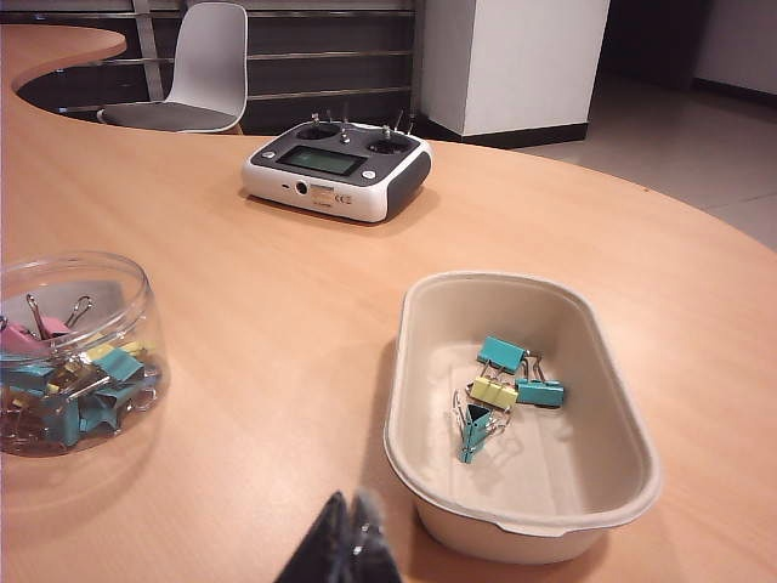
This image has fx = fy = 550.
Along where the gripper points, the separation between its tips and the jar seen at 81,349 is 5.7in.
To line the gripper up with the jar seen at 81,349, it needs to move 5.7in to the left.
